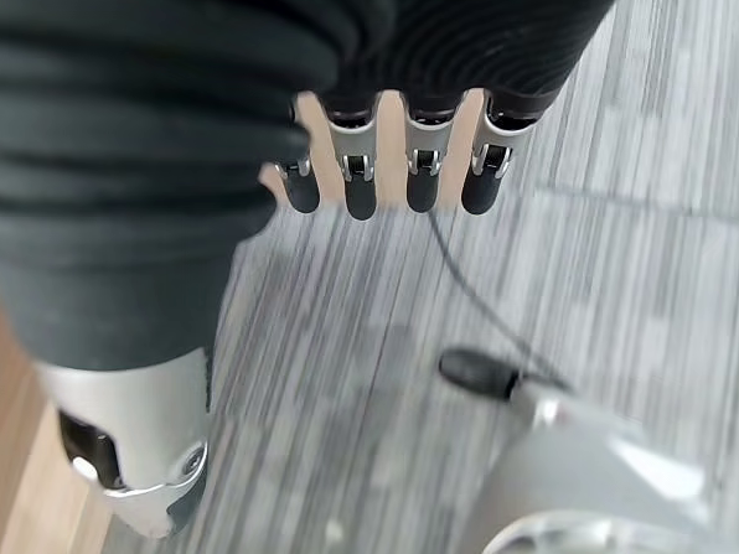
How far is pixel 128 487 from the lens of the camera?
6.5cm

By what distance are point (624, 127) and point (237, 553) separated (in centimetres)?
89.3

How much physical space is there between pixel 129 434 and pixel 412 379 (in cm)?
56.6

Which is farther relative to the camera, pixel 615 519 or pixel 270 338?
pixel 270 338

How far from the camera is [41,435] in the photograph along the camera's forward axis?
534mm

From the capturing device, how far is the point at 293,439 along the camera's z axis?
58.8cm

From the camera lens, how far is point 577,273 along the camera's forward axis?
61.8cm

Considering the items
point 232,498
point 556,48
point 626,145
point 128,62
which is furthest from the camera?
point 626,145

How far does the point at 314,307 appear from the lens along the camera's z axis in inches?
24.91

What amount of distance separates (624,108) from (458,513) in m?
0.682

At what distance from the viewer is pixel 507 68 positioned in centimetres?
7.3

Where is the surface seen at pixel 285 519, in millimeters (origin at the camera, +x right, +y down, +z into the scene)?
(-125, 362, 563)

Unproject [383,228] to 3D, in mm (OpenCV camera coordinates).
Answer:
(22, -80, 656)

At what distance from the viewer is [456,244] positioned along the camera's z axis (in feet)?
2.106

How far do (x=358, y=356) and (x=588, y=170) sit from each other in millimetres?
467

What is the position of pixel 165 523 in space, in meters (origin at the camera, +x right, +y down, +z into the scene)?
(-0.045, 0.054, 0.081)

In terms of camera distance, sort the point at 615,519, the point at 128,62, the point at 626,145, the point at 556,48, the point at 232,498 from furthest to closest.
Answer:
the point at 626,145, the point at 232,498, the point at 615,519, the point at 556,48, the point at 128,62

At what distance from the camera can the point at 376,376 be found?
23.71 inches

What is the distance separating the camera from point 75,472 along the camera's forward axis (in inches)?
20.52

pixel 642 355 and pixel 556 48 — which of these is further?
pixel 642 355

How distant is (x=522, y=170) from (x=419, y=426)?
438 mm

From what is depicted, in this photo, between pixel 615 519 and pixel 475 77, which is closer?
pixel 475 77

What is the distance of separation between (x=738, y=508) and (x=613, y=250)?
0.384m
